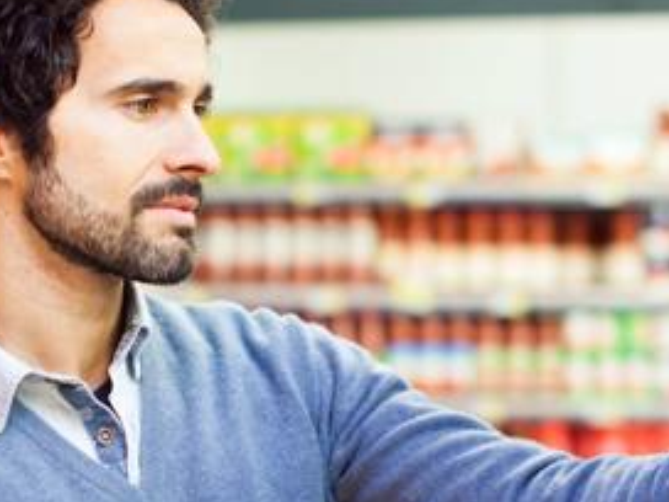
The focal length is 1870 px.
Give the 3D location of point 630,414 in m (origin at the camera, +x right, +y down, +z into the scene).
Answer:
(1.01, 0.56, 6.37)

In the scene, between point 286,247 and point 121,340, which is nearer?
point 121,340

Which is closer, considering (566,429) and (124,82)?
(124,82)

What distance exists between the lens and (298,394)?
6.94ft

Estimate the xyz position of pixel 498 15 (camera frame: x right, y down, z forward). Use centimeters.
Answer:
(67, -97, 775)

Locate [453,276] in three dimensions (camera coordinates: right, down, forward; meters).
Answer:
(0.42, 0.09, 6.56)

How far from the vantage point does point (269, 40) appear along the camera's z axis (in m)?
7.42

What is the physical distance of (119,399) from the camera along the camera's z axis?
2040mm

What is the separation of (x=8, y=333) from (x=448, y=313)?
4.80 m

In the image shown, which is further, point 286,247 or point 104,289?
point 286,247

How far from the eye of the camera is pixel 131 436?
2.01 meters

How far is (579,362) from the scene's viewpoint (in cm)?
641

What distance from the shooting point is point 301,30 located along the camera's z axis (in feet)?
24.3

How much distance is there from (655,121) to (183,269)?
5.01m

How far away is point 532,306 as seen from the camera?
21.2 ft

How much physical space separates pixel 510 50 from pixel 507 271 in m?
1.11

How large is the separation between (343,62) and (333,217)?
950 mm

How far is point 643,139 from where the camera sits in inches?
256

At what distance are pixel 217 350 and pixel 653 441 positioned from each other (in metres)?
4.42

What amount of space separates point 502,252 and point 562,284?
23 centimetres

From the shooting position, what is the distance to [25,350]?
204 centimetres
